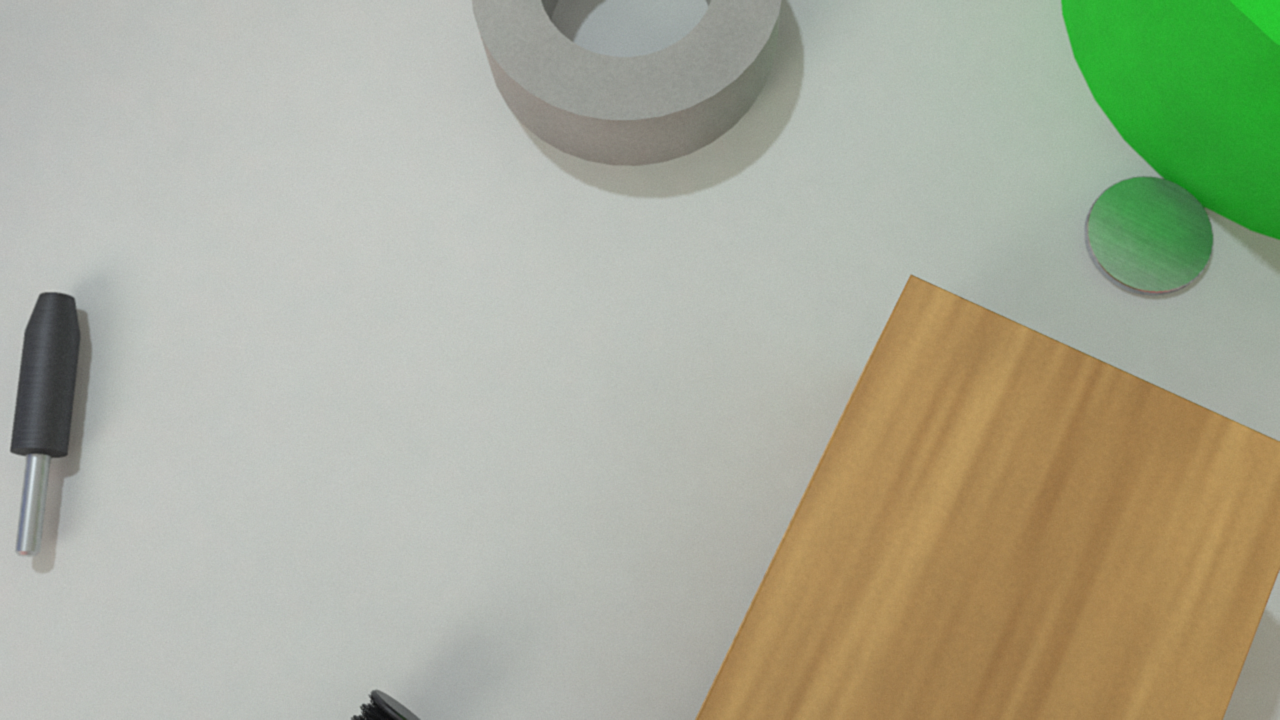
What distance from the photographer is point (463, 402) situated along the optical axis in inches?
8.96

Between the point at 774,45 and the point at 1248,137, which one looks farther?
the point at 774,45

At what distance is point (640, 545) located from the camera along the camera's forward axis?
0.720 ft

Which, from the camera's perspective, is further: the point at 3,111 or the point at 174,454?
the point at 3,111

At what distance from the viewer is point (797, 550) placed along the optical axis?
0.551 ft

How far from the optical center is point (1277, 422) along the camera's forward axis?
22.1 centimetres

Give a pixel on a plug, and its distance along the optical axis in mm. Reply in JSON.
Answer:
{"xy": [44, 406], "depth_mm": 221}

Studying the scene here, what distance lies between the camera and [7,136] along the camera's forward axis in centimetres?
24.6

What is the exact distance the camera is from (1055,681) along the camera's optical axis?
0.162 metres

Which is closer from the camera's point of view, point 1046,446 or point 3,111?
point 1046,446

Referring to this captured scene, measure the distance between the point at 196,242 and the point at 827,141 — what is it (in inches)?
4.73

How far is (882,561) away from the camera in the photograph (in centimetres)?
16.7

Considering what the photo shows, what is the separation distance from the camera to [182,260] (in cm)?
23.7

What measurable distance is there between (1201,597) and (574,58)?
13.3 centimetres

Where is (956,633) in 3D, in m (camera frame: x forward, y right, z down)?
(0.164, 0.041, 0.035)

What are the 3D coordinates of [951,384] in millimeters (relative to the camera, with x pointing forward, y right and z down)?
(173, 43, 3)
